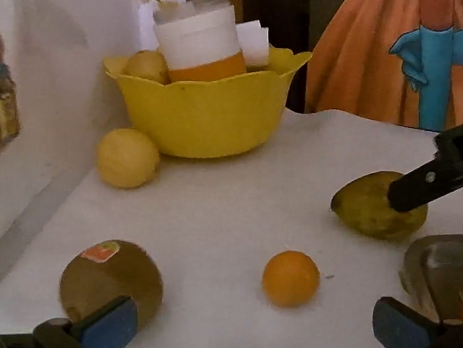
With the small orange at <291, 277> as the destination, does the yellow bowl at <225, 117> travel closer to the camera or farther from the camera?
Closer

Which direction on screen, down or up, brings the small orange at <291, 277> to the yellow bowl at <225, 117>?
Up

Is the small orange at <291, 277> less than 2 inches wide?
Yes

